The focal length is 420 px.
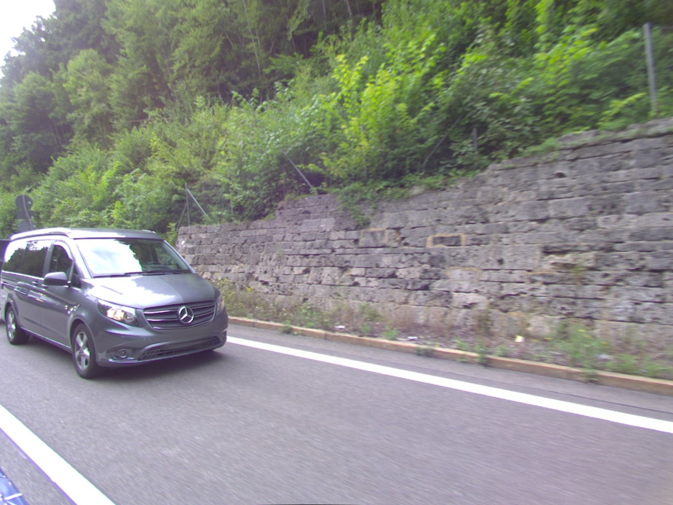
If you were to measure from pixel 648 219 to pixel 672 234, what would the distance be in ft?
1.03

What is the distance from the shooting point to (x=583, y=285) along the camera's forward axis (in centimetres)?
595

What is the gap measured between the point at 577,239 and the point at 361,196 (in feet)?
12.8

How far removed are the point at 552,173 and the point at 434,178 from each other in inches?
94.4

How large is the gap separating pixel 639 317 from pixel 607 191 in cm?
171

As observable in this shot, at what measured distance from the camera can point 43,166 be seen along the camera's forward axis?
52421 mm

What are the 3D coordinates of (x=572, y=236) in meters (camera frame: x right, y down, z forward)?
(3.35, -0.22, 6.18)

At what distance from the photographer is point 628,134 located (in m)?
6.04

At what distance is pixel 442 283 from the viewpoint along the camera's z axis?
23.5 feet

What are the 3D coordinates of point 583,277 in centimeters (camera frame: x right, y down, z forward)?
(334, 33, 592)

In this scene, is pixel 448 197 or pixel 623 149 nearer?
pixel 623 149

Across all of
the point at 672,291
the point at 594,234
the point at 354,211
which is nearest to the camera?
the point at 672,291

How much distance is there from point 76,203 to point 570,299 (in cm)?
2034

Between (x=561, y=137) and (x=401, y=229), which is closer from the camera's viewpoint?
(x=561, y=137)

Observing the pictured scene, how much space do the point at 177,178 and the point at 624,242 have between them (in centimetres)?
1244

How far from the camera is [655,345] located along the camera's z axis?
17.6 ft

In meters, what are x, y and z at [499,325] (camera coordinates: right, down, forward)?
(2.41, 1.05, 6.38)

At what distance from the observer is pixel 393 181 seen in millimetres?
8672

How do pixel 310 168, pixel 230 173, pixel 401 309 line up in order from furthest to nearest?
pixel 230 173 > pixel 310 168 > pixel 401 309

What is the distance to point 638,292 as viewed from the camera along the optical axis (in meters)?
5.57

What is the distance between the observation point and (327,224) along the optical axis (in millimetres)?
9095

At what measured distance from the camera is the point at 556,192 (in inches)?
253
